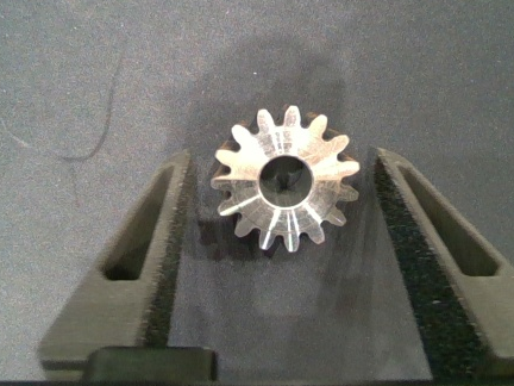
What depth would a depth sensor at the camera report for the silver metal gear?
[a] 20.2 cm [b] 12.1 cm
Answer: b
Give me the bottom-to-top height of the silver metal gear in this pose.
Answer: 2.4 cm.
